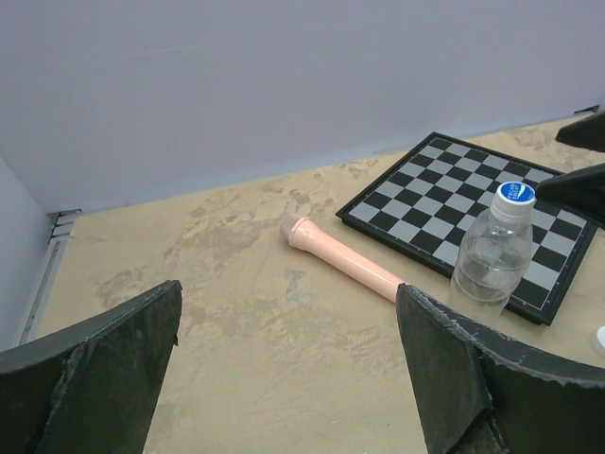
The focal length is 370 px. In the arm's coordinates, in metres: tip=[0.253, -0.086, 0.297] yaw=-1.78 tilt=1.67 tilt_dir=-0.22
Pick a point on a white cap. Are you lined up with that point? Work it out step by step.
White cap: pixel (513, 200)
Going straight down, the gripper lands: below the picture
Gap right in the picture ~ 0.167 m
Gap up in the picture ~ 0.137 m
Picture right, in the arm's axes = (cos(yaw), sin(yaw)) = (cos(-1.78), sin(-1.78)) = (-0.208, -0.978)
Picture up, in the arm's axes = (-sin(yaw), cos(yaw)) = (0.978, -0.208)
Move = gap right * picture right + gap up * picture up = 0.167 * (-0.208, -0.978) + 0.137 * (0.978, -0.208) = (0.099, -0.192) m
Goal = tip + move = (0.253, -0.086) + (0.099, -0.192) = (0.352, -0.278) m
Length of the move = sqrt(0.099**2 + (-0.192)**2) = 0.216 m
Lined up (within 0.02 m)? 0.216 >= 0.02, so no
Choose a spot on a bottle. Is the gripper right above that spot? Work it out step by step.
Bottle: pixel (494, 254)
Going straight down, the gripper lands: below the picture
Gap right in the picture ~ 0.164 m
Gap up in the picture ~ 0.130 m
Picture right, in the arm's axes = (cos(yaw), sin(yaw)) = (cos(-1.78), sin(-1.78)) = (-0.208, -0.978)
Picture up, in the arm's axes = (-sin(yaw), cos(yaw)) = (0.978, -0.208)
Move = gap right * picture right + gap up * picture up = 0.164 * (-0.208, -0.978) + 0.130 * (0.978, -0.208) = (0.093, -0.187) m
Goal = tip + move = (0.253, -0.086) + (0.093, -0.187) = (0.346, -0.273) m
Length of the move = sqrt(0.093**2 + (-0.187)**2) = 0.209 m
Lined up (within 0.02 m)? 0.209 >= 0.02, so no
